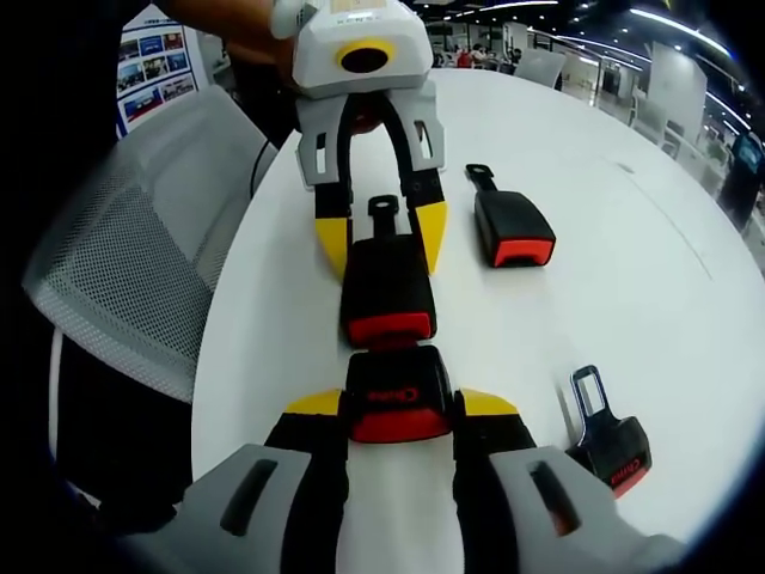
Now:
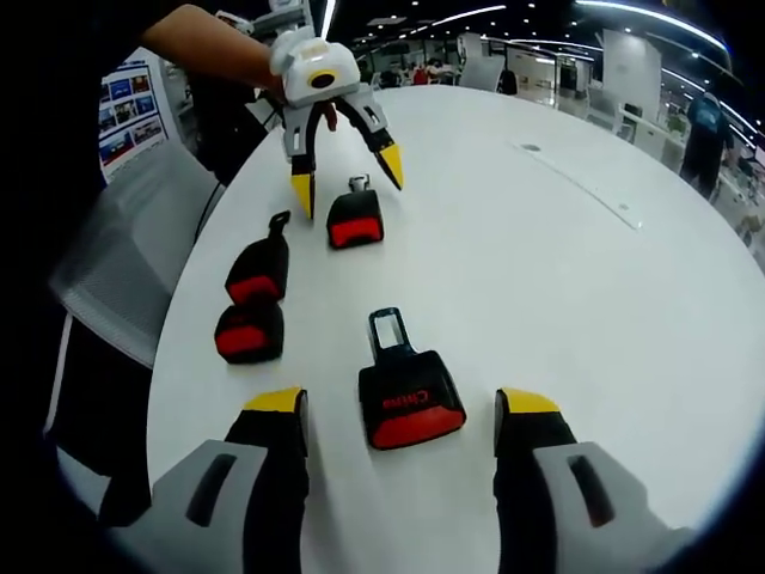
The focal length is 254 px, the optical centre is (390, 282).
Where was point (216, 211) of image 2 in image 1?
[270, 174]
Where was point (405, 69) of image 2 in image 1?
[448, 51]
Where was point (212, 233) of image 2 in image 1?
[269, 204]
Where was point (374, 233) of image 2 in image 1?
[544, 252]
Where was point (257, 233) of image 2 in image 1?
hidden
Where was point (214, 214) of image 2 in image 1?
[267, 179]
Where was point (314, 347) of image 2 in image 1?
hidden
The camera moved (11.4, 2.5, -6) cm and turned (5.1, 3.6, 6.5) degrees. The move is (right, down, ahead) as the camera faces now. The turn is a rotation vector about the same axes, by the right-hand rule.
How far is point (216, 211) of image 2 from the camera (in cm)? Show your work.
Match in image 1: (270, 174)
Lens distortion: too large to triangulate
Depth by eye ≈ 38.7 cm
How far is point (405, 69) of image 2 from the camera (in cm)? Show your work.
Match in image 1: (448, 51)
Lens distortion: too large to triangulate
Depth by eye ≈ 384.2 cm
